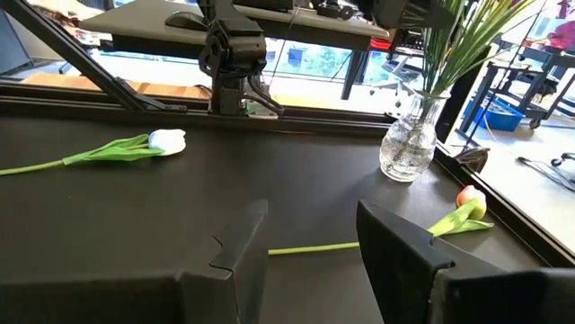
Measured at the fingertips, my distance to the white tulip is 32.5 centimeters.
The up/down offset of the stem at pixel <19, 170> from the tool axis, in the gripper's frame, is 6.4 centimeters down.
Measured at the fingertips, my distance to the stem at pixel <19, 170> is 37.7 centimeters.
